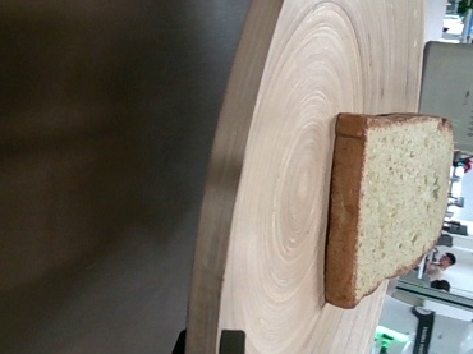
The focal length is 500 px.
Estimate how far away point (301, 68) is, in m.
0.211
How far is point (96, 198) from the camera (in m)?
0.187
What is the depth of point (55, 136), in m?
0.162
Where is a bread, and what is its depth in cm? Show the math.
Position in the image: (393, 159)
Edge pixels: (384, 279), (395, 114)
Apparent size = sqrt((395 - 384)^2 + (279 - 114)^2) = 165 px
Physical size ≈ 10.4 cm
Depth = focal length * physical size / apparent size = 500 * 10.4 / 165 = 31.5 cm
